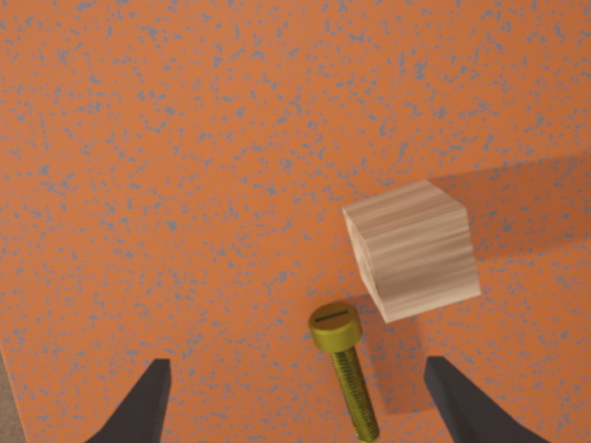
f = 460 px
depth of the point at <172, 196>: 7.4 inches.
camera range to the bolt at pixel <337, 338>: 7.7 inches.
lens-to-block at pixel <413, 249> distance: 6.6 inches.
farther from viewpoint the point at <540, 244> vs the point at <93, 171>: The point at <540, 244>.
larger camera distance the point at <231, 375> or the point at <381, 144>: The point at <231, 375>.
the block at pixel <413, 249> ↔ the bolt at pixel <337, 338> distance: 2.1 inches.
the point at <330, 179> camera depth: 7.6 inches.
